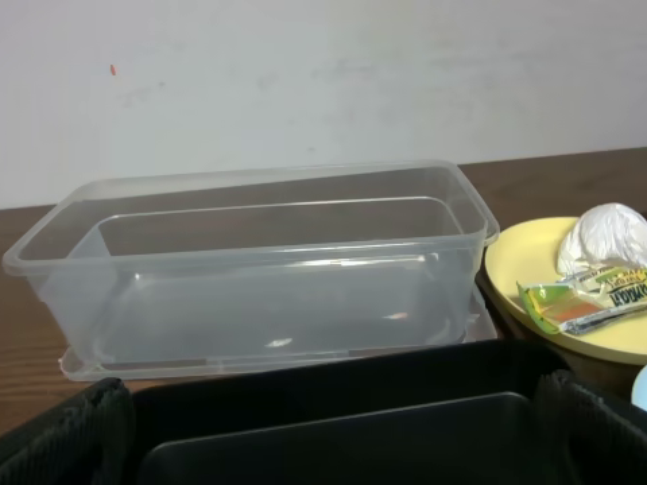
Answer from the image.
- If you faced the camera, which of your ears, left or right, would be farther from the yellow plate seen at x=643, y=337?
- Right.
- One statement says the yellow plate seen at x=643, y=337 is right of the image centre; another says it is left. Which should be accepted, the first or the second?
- The first.
